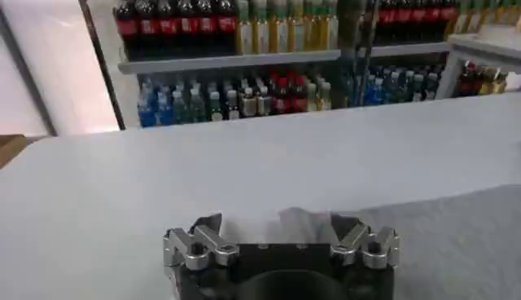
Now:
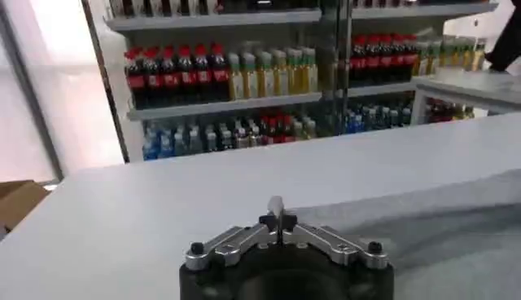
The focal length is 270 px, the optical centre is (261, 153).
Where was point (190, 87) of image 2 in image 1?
[190, 37]
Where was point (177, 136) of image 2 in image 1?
[175, 94]
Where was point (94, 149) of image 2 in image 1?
[87, 104]
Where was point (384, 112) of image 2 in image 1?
[408, 76]
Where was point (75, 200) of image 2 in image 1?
[30, 185]
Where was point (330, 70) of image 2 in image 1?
[354, 24]
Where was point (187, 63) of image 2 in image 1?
[187, 6]
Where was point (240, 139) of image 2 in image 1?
[246, 100]
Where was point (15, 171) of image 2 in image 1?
[3, 125]
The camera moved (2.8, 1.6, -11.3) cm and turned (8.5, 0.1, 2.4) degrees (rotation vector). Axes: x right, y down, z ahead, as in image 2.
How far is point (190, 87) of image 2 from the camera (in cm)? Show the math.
In image 1: (190, 37)
Lens distortion: small
Without the rotation = (190, 37) rotated by (-8.5, -0.1, -2.4) degrees = (189, 85)
Disparity in y = 85 - 87 = -2 px, too small to triangulate
Depth ~ 118.9 cm
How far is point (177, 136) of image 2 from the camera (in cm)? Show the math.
In image 1: (175, 94)
Lens distortion: small
Without the rotation = (175, 94) rotated by (-8.5, -0.1, -2.4) degrees = (175, 138)
Disparity in x = 175 - 177 = -2 px, too small to triangulate
Depth ~ 122.4 cm
